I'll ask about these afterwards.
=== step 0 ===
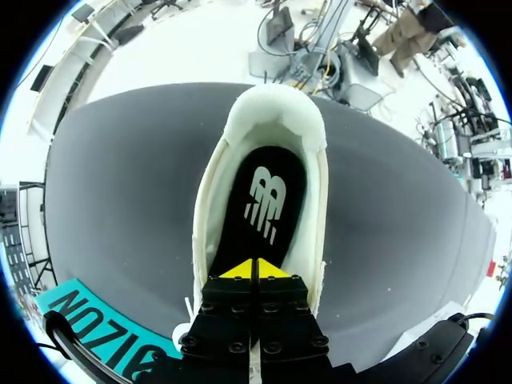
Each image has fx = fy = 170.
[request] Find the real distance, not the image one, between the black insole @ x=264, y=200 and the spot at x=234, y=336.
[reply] Around 9.6 cm
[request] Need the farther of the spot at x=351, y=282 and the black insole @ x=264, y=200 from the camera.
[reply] The spot at x=351, y=282
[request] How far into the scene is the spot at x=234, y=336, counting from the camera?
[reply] Around 5.0 cm
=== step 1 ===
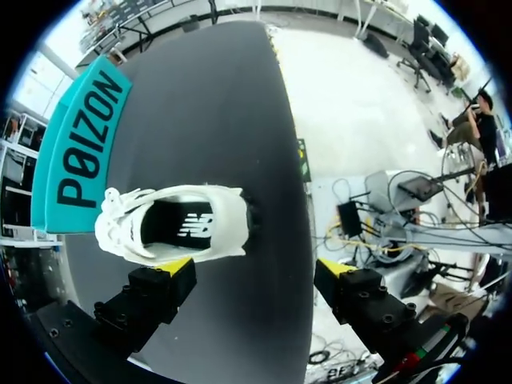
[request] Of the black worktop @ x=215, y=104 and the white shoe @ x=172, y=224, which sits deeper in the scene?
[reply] The black worktop
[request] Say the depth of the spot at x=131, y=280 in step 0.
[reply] Around 17.6 cm
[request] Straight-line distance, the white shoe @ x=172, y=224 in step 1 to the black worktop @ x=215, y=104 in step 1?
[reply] Around 21.2 cm
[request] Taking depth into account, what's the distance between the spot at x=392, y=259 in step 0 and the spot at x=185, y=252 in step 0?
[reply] Around 28.5 cm
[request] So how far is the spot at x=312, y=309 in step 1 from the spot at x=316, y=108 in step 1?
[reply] Around 125.6 cm
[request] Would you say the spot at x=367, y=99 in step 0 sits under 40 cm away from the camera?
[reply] No
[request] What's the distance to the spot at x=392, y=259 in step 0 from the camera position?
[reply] Around 17.7 cm
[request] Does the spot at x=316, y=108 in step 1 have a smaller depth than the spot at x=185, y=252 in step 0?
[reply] No
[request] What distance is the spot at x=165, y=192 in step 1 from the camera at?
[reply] Around 16.1 cm
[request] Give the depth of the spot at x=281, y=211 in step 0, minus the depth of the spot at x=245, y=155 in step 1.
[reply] -12.0 cm
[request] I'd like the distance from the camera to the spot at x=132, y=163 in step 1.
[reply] Around 26.1 cm
